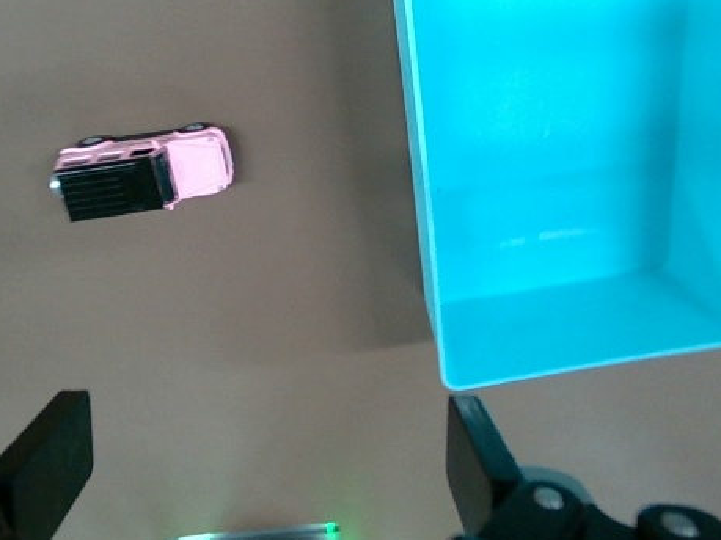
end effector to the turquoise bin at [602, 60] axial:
13 in
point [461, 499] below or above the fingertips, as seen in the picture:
Below
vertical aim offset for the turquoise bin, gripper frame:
Up by 5 in
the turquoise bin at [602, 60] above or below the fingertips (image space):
Above
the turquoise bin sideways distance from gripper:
Right by 9 in
